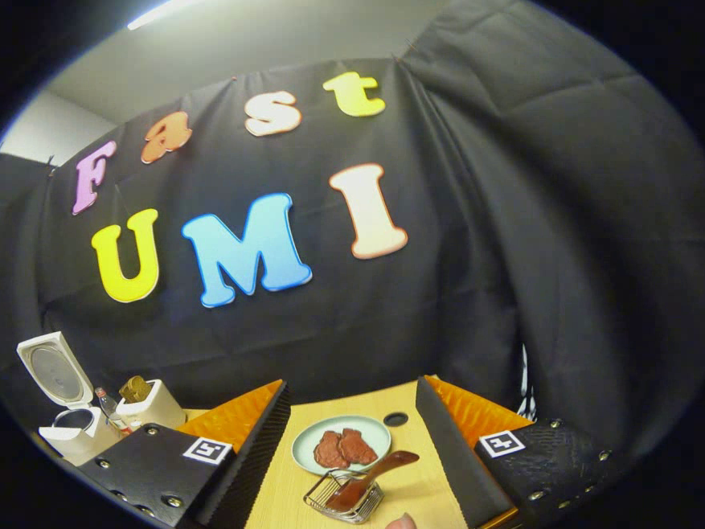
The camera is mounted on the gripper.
i need the depth for the surface at (249,203)
[millimeters] No need to be exact. Return JSON.
Answer: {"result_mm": 687}
Does the surface at (366,115) sit beyond the 400 mm mark from the camera? Return JSON.
Answer: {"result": true}
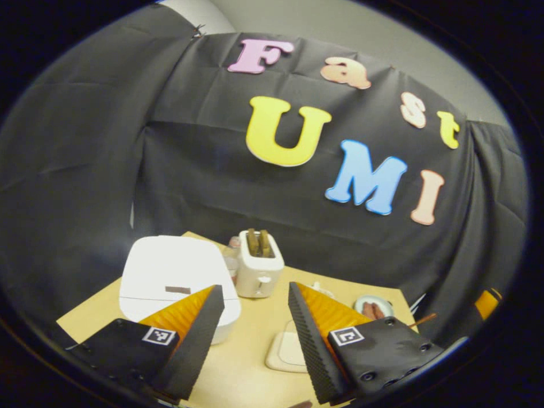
i need the depth for the surface at (266,254)
[millimeters] No need to be exact. Return JSON.
Answer: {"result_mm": 569}
Does the surface at (263,85) sit beyond the 400 mm mark from the camera? Return JSON.
Answer: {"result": true}
